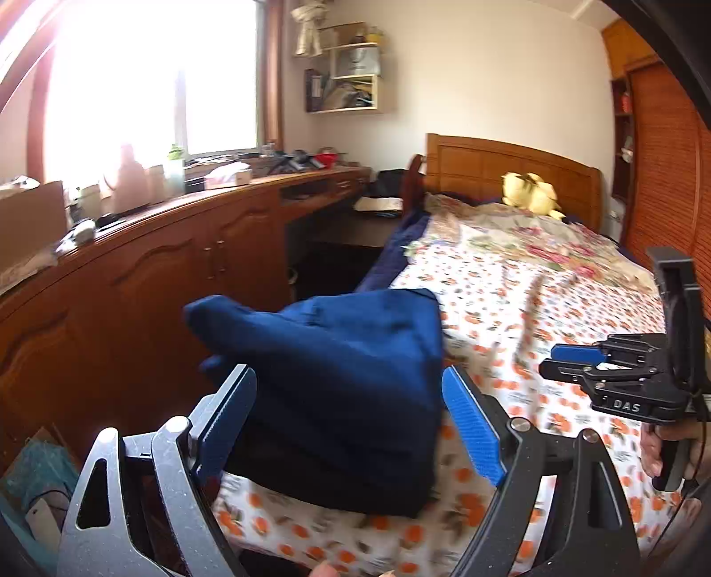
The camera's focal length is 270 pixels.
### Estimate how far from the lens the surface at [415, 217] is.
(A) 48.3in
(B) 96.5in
A

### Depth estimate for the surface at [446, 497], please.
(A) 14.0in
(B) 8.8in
B

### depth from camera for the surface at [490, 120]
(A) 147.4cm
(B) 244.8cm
A

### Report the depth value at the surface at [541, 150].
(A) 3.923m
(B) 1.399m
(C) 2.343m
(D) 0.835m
B

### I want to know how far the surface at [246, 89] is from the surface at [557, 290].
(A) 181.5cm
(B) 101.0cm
A

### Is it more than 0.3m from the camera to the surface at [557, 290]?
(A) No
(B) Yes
B

